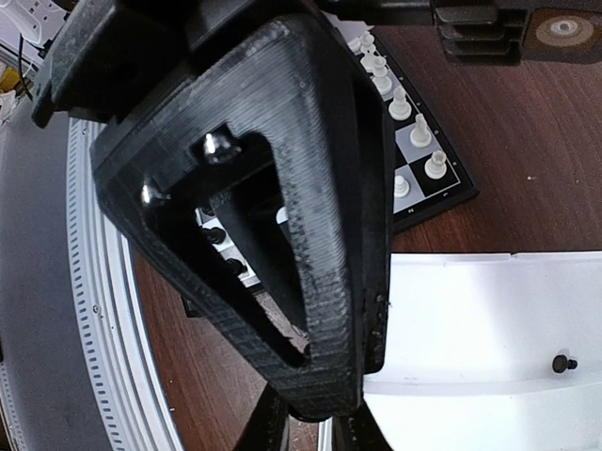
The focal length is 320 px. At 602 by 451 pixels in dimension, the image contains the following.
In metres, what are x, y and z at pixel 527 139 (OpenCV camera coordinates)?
(0.204, -0.077, 0.239)

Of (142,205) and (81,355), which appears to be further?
(81,355)

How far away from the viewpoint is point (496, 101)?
9.98 inches

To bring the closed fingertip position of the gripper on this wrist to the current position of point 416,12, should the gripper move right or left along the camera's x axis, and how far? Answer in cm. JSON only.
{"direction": "right", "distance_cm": 2.5}

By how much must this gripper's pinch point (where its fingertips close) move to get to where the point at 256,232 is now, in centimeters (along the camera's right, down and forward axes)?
(-1.7, -5.2, 0.9)

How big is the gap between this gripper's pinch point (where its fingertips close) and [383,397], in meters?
0.17

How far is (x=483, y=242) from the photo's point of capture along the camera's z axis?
9.28 inches

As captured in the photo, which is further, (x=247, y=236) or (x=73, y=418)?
(x=73, y=418)

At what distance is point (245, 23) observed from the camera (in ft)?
0.14

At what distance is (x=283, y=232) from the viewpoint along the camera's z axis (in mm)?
110

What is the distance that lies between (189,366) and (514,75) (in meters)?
0.44

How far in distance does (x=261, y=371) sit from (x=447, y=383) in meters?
0.22

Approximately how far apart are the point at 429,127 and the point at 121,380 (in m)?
0.42

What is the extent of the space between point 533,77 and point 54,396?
752 mm

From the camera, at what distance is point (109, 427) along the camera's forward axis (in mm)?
295

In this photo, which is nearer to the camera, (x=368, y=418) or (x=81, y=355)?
(x=368, y=418)

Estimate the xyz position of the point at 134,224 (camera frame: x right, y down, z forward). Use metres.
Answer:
(-0.039, 0.000, 0.066)

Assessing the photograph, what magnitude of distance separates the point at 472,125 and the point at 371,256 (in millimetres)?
242

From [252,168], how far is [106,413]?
0.42m

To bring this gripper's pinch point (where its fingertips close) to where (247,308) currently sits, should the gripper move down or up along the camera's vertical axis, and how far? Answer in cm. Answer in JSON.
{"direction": "up", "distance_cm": 3.5}

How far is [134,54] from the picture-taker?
0.05m

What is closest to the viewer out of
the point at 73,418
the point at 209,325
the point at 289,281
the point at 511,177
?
the point at 289,281

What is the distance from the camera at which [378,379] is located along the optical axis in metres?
0.23

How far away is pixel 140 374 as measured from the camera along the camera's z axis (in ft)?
0.98

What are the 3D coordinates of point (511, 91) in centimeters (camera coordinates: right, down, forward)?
(20.2, -12.9, 25.0)

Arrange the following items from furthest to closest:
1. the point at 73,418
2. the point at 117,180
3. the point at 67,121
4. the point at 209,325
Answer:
the point at 67,121
the point at 73,418
the point at 209,325
the point at 117,180

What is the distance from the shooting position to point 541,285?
0.692ft
